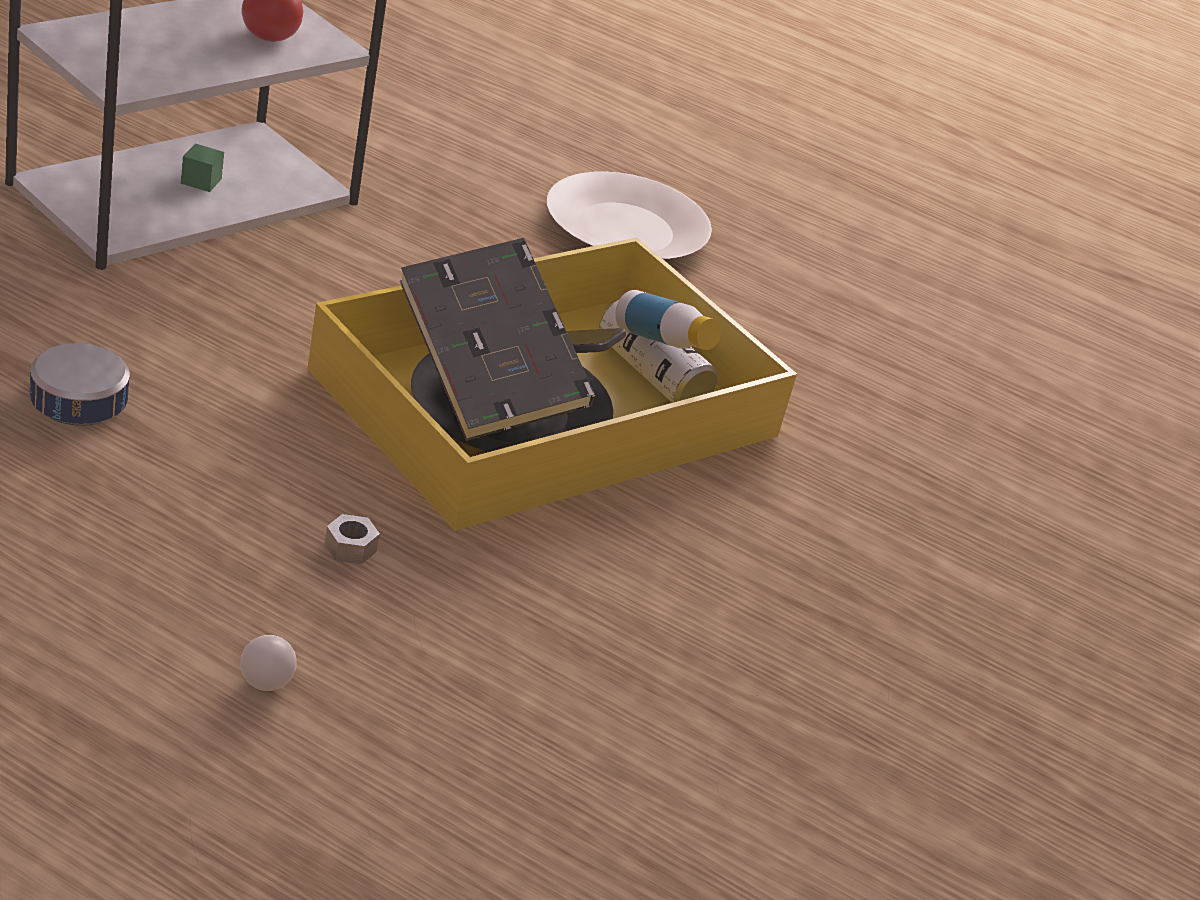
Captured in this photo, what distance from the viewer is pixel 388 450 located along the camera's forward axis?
5.906 ft

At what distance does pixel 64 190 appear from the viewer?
2041mm

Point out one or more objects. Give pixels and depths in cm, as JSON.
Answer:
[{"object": "ball", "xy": [268, 662], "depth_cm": 150.9}, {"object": "block", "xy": [202, 167], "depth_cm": 208.0}]

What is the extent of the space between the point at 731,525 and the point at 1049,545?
31.6 cm

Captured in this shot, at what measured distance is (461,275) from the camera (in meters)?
1.836

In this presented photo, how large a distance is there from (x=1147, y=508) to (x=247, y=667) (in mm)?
941

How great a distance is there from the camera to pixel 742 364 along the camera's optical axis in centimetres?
196.4

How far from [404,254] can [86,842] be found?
2.846 ft

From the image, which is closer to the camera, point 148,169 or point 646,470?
point 646,470

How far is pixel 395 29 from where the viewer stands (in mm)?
2525

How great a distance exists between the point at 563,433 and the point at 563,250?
453 millimetres

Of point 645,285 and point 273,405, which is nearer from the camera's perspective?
point 273,405

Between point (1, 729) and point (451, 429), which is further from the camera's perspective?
point (451, 429)

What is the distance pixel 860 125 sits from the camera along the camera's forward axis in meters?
2.565

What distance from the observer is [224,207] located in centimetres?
207.5

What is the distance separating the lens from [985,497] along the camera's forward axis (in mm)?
1939

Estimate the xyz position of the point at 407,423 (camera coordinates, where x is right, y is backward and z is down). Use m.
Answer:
(-0.170, -1.762, -0.023)

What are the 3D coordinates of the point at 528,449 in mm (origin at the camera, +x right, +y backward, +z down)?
(-62, -1733, 0)
